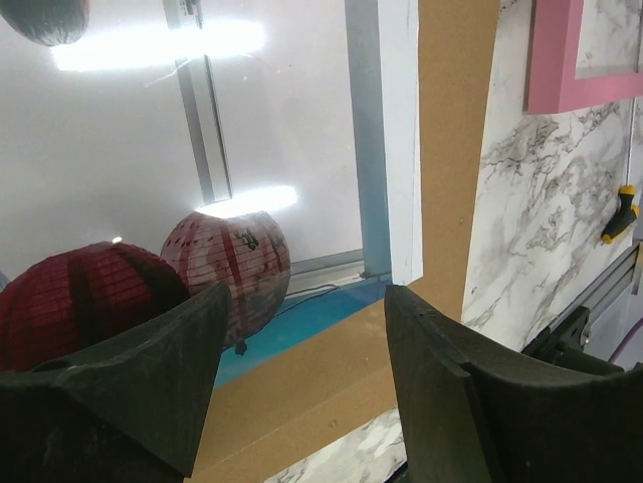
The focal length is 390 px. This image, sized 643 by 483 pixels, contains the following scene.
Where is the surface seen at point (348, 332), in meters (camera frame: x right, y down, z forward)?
(0.012, 0.045, 0.205)

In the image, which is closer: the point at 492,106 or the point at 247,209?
the point at 247,209

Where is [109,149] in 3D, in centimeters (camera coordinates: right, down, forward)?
(-6.4, -2.9, 11.6)

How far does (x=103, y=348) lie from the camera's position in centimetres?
8.6

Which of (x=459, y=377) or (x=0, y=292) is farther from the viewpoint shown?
(x=0, y=292)

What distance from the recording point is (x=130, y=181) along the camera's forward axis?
12.2 cm

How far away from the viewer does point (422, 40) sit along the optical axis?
18.9 centimetres

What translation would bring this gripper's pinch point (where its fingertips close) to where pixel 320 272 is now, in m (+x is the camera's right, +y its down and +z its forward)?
(0.005, -0.007, 0.033)

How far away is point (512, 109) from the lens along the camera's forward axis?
265mm

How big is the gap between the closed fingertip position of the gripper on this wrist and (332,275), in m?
0.04

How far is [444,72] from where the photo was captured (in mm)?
205

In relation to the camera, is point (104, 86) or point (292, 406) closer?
point (104, 86)

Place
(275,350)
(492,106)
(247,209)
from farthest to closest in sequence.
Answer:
(492,106)
(275,350)
(247,209)

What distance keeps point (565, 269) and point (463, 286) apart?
20.5cm

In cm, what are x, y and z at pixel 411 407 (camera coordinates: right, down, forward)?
(2.5, 4.5, 11.0)

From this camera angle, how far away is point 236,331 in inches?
6.28

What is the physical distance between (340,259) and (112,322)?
0.10 meters

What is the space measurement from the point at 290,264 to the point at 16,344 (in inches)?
3.78

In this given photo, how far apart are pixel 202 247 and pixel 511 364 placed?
10.7cm

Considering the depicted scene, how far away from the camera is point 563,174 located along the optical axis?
13.62 inches

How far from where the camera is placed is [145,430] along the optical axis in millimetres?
82

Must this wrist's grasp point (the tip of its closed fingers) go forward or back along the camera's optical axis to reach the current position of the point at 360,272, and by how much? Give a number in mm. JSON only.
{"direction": "forward", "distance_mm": 50}

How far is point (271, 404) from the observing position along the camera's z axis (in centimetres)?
18.3

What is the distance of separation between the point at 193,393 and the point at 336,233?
0.10 m

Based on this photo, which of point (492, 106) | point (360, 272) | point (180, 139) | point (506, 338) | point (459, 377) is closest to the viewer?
point (459, 377)

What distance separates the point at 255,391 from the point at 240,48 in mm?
139

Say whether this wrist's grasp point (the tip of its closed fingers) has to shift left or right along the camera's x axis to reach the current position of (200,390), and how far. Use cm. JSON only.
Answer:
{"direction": "left", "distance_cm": 3.1}
